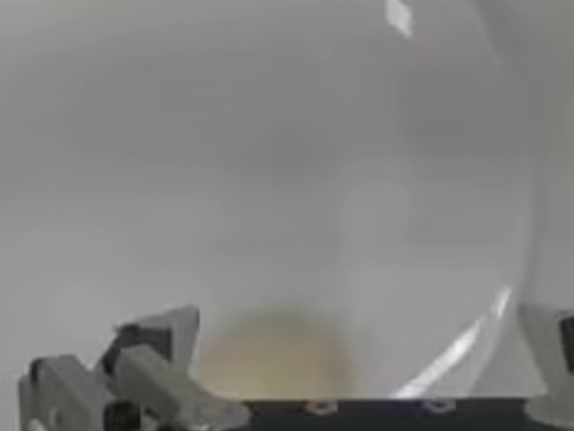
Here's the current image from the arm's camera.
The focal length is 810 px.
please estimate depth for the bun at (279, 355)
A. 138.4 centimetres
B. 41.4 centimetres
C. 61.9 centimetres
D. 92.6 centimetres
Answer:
B
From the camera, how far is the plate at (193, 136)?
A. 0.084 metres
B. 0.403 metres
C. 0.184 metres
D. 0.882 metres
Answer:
B
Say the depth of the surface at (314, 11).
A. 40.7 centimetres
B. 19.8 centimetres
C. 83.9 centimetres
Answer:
A
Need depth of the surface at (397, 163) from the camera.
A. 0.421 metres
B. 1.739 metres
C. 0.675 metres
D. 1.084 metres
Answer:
A
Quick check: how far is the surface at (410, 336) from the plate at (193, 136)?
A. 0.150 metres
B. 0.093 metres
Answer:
A
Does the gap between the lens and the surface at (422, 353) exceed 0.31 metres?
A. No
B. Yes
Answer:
B
